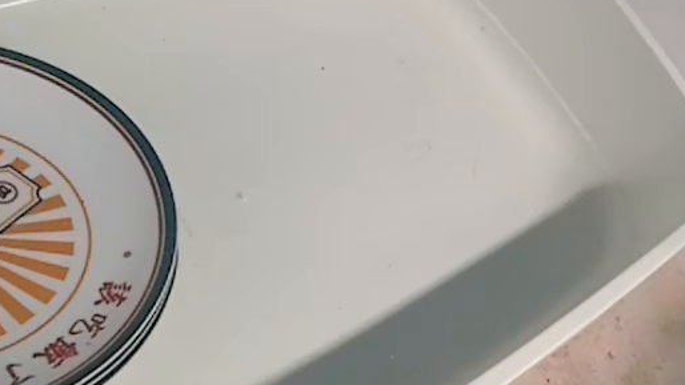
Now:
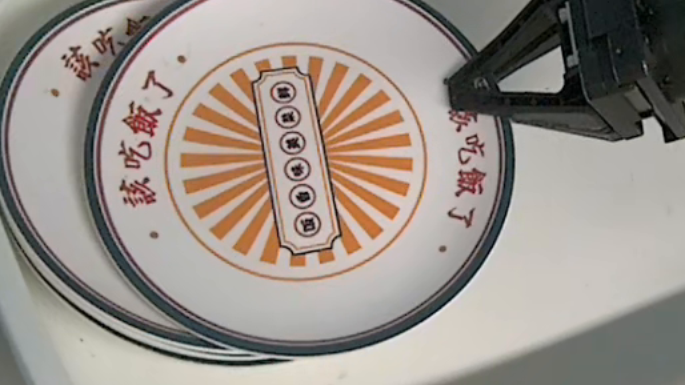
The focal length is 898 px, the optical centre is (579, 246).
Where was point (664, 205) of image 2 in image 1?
[462, 163]
